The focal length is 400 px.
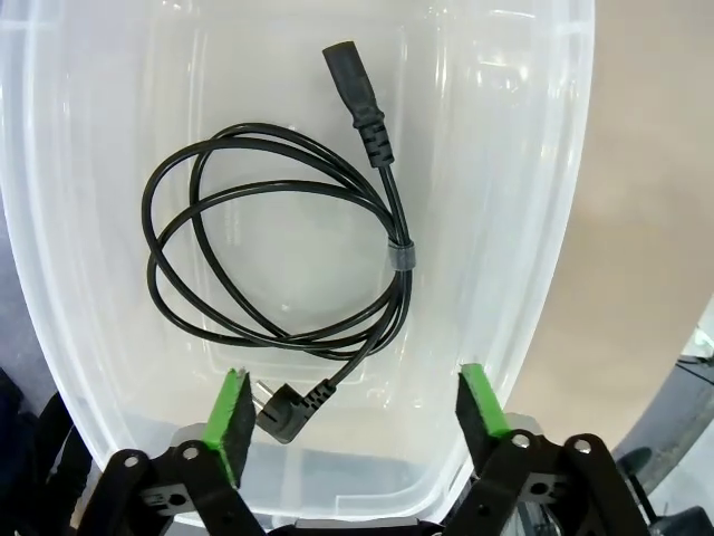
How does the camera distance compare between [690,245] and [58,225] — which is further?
[690,245]

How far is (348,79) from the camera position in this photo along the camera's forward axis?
0.173 meters

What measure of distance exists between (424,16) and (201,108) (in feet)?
0.438

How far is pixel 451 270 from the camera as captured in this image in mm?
266

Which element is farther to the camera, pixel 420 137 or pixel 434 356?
pixel 434 356

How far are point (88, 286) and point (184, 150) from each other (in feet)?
0.287

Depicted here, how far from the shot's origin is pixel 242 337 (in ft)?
0.878

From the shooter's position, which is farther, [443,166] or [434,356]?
[434,356]

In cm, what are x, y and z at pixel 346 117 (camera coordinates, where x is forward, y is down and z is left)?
(21.3, -8.8, 0.5)

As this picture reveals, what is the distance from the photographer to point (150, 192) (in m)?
0.197

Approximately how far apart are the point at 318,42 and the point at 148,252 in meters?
0.158

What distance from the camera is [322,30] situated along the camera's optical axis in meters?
0.188

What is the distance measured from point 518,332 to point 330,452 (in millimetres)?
174

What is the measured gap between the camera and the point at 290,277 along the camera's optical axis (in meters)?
0.255

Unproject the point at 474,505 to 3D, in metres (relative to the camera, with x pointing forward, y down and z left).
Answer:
(0.077, 0.050, -0.026)

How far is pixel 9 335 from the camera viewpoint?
1.359m

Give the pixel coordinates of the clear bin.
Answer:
(534, 280)

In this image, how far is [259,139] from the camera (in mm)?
200
